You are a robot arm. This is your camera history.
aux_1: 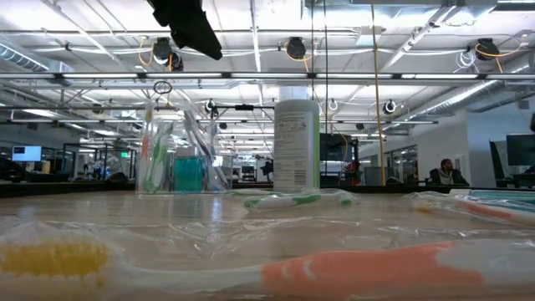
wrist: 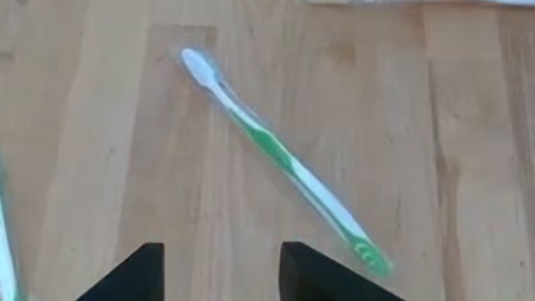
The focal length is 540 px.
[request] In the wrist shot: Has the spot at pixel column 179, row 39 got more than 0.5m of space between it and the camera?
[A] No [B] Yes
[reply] A
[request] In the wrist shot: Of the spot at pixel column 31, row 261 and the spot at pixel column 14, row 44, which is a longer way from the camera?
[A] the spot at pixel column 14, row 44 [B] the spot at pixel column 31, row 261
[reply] A
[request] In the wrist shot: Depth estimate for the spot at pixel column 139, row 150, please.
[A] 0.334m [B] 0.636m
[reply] A
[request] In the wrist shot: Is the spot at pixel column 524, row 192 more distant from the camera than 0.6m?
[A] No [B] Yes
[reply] A
